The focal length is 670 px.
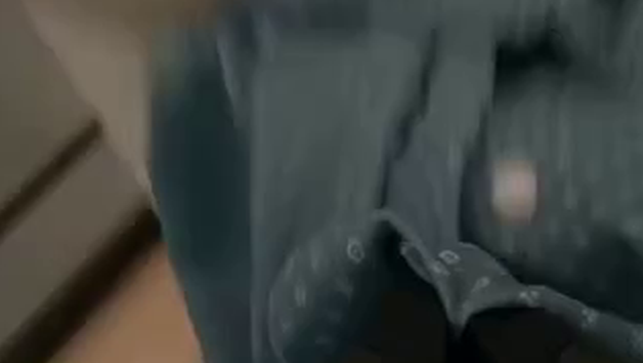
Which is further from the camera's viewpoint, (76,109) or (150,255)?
(76,109)

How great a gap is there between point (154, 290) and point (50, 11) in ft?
0.663

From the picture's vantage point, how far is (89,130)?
1747 millimetres

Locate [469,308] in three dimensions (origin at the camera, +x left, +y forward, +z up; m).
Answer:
(-0.019, 0.085, -0.017)

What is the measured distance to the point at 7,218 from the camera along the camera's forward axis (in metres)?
1.620

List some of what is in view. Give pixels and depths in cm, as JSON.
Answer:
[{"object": "teal shirt", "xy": [443, 275], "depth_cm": 9.6}]

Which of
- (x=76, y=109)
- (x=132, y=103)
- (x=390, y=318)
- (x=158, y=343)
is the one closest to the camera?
(x=390, y=318)

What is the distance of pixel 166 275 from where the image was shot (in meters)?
0.435

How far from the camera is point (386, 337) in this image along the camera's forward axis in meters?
0.076

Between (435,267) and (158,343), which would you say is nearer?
(435,267)

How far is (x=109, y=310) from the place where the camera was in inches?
16.85

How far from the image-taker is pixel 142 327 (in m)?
0.416

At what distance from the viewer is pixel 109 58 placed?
10.98 inches

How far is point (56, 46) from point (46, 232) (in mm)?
1374

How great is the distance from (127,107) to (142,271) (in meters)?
0.162

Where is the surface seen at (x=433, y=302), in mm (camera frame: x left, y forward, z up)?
(-15, 87, -16)

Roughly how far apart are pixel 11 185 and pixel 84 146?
192mm

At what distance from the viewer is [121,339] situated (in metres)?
0.414
